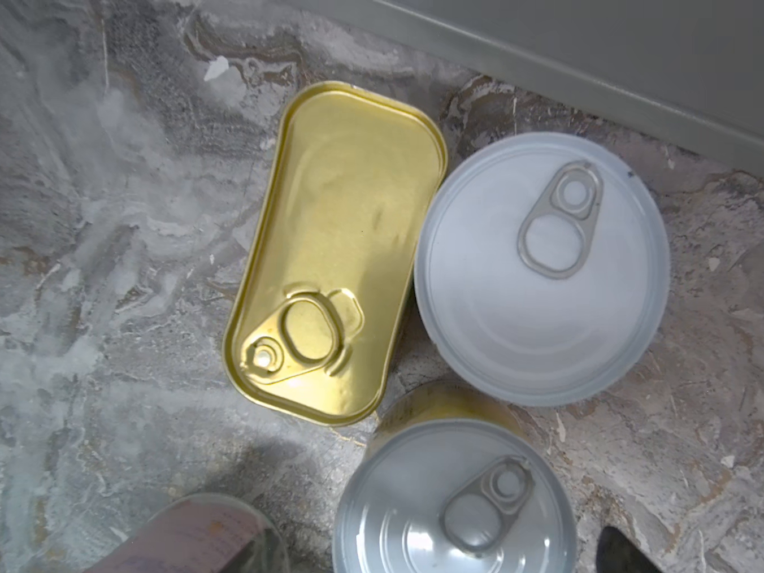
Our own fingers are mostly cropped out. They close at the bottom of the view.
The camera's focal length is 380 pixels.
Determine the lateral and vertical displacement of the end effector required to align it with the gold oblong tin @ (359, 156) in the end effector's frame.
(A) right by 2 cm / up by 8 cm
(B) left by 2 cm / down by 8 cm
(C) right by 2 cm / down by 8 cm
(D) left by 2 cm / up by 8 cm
(D)
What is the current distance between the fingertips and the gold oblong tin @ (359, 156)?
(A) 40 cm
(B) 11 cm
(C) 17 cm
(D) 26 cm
(B)
